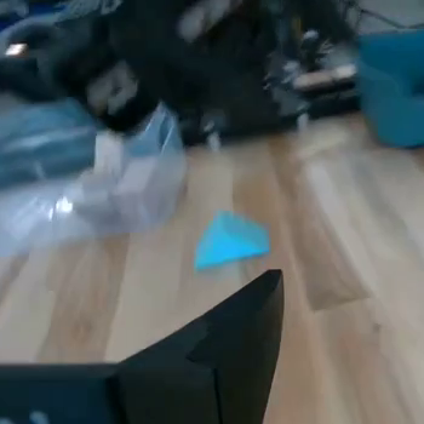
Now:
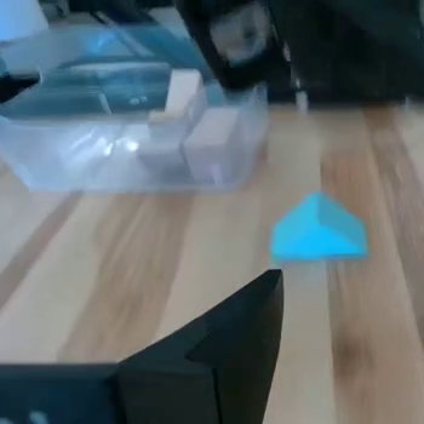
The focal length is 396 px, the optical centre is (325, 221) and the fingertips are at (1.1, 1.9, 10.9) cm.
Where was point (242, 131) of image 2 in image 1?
[163, 175]
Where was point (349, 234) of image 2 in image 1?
[256, 240]
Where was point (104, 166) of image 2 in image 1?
[48, 226]
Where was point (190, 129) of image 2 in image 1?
[117, 180]
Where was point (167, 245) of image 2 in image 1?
[109, 278]
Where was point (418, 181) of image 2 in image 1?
[311, 188]
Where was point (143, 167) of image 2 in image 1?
[81, 221]
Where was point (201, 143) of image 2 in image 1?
[127, 190]
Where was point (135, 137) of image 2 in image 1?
[71, 197]
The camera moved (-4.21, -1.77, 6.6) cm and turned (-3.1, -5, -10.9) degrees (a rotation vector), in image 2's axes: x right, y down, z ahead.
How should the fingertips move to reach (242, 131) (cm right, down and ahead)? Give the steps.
Match in image 1: (163, 175)
Lens distortion: small, but the point shifts too little to triangulate reliably
Depth by eye: about 29.6 cm
Right of the camera = (x - centre x) * depth / focal length = (242 - 325) * 29.6 / 396 = -6.2 cm
Down from the camera = (y - centre y) * depth / focal length = (131 - 221) * 29.6 / 396 = -6.7 cm
From the fingertips = (right, down, depth) - fingertips = (-6.2, -6.7, 29.6) - (1.1, 1.9, 10.9) = (-7.3, -8.6, 18.7) cm
Is that point where the fingertips would close? no
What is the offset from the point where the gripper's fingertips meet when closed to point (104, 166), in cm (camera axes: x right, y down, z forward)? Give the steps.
Match in image 1: (48, 226)
Lens distortion: small
Without the rotation = (48, 226) rotated by (3.1, 5, 10.9) degrees = (101, 158)
Parallax in y = 158 - 166 = -8 px, too small to triangulate
Depth by eye: about 28.5 cm
Right of the camera: about -16.1 cm
Down from the camera: about -4.0 cm
From the fingertips = (right, down, depth) - fingertips = (-16.1, -4.0, 28.5) - (1.1, 1.9, 10.9) = (-17.2, -5.9, 17.6) cm
Is that point where the fingertips would close? no
